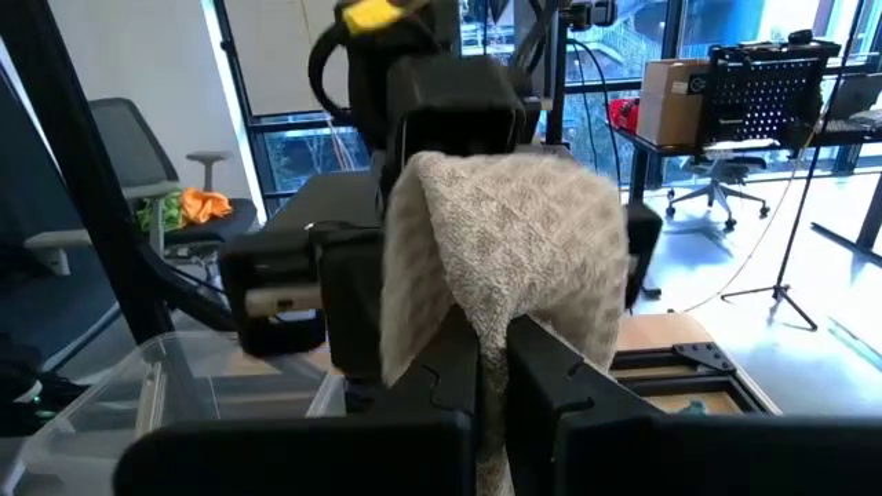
Q1. tool tip to the grey towel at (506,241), distance please
In inches, please.
A1. 0.9 inches

